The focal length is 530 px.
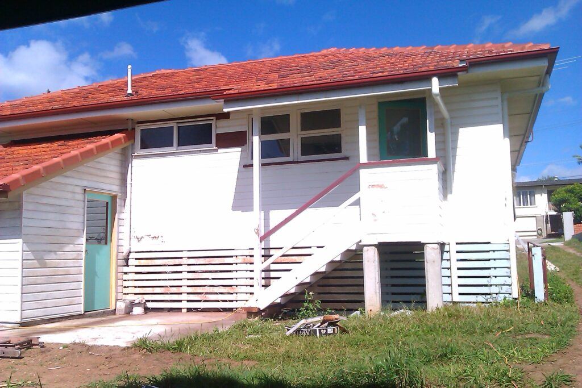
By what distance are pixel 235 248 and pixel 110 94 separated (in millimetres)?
4416

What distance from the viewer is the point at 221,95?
9.33 metres

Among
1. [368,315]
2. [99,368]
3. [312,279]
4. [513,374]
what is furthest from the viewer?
[312,279]

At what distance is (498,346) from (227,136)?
643 cm

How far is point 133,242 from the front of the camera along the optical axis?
1066 cm

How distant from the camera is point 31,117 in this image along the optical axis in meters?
10.6

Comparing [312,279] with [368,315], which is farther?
[312,279]

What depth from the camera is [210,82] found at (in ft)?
36.4

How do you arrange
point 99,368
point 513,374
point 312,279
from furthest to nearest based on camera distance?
point 312,279 > point 99,368 > point 513,374

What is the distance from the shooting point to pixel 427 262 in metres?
8.34

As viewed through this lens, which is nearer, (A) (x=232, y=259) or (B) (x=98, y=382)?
(B) (x=98, y=382)

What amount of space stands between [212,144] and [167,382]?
6158 mm

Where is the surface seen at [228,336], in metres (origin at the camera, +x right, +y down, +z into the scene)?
(-0.82, 1.88, 6.98)

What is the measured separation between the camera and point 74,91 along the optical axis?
497 inches

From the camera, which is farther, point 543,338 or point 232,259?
point 232,259

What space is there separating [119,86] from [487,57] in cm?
811

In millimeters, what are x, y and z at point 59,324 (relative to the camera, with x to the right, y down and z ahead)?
(-3828, 2151, 8766)

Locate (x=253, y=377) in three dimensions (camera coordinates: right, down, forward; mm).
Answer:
(-346, 1682, 4859)

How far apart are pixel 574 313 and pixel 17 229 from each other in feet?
27.7

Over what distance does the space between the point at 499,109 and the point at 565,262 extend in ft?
28.7

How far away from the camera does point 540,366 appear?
198 inches

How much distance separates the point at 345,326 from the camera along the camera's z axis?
6.94 meters

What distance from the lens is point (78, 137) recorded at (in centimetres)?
1090
